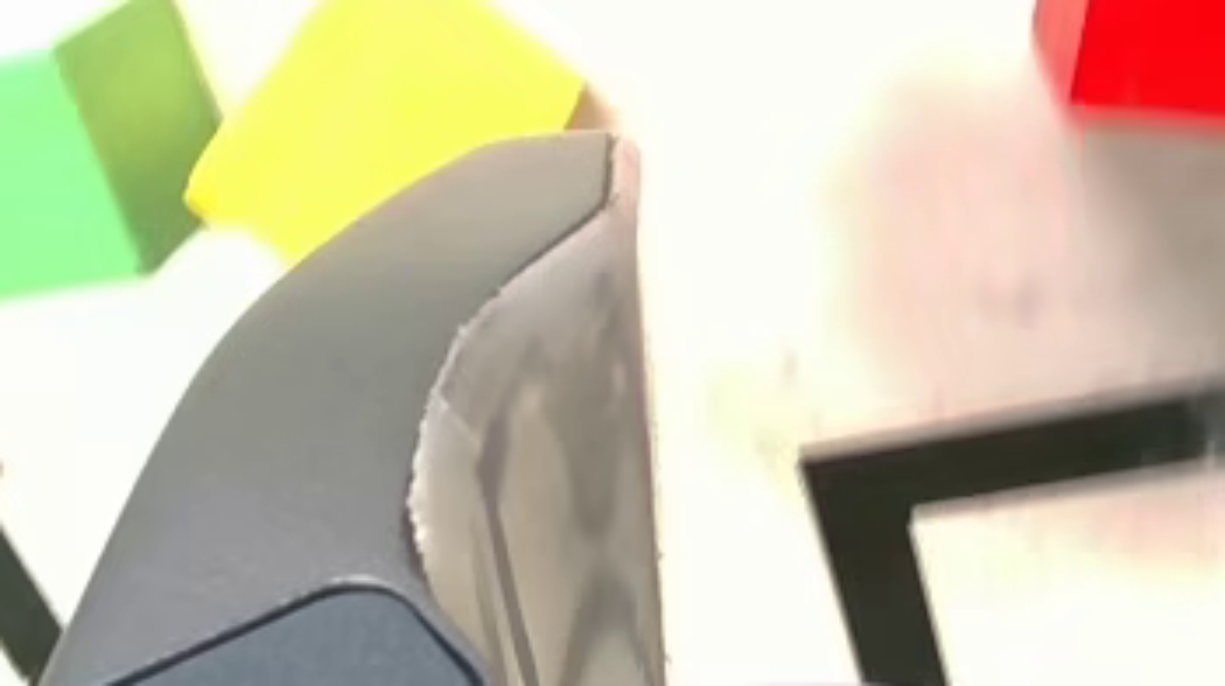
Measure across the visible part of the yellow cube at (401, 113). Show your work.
Real size ≈ 5.0 cm
Edges: (284, 258), (489, 5)
Size in pixels = sqrt((489 - 284)^2 + (258 - 5)^2) = 326 px
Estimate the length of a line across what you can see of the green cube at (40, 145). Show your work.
Real size ≈ 3.6 cm
Edges: (11, 60), (87, 282)
Size in pixels = sqrt((87 - 11)^2 + (282 - 60)^2) = 235 px
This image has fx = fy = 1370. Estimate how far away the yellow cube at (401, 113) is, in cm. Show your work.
Distance from the camera = focal length * real size / size in pixels = 1370 * 5.0 / 326 = 21.0 cm
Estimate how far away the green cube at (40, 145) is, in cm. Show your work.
Distance from the camera = focal length * real size / size in pixels = 1370 * 3.6 / 235 = 21.0 cm
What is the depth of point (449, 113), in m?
0.204
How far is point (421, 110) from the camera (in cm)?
20.2
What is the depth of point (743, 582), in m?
0.276
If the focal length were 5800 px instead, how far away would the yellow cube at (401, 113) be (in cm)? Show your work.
Distance from the camera = focal length * real size / size in pixels = 5800 * 5.0 / 326 = 89.0 cm
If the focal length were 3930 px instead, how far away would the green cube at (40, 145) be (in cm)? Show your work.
Distance from the camera = focal length * real size / size in pixels = 3930 * 3.6 / 235 = 60.2 cm
